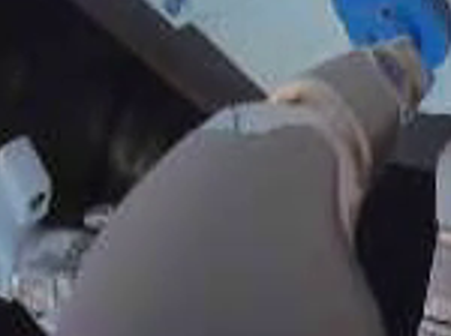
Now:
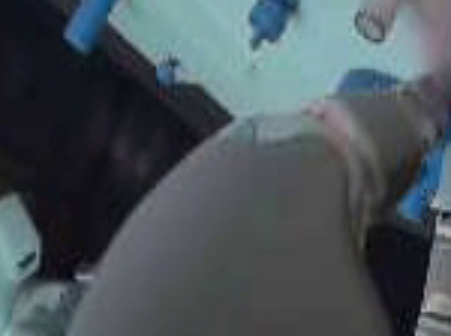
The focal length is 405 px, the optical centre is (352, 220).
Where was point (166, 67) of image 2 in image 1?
[170, 2]
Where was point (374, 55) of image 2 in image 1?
out of view
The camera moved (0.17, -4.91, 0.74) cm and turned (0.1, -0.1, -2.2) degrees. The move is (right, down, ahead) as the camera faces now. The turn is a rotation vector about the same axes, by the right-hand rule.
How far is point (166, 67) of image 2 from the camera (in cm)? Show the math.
In image 1: (170, 2)
Lens distortion: too large to triangulate
Depth by eye ~ 24.8 cm
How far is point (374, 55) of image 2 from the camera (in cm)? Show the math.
In image 1: out of view, so can't triangulate
Depth by eye ~ 14.3 cm
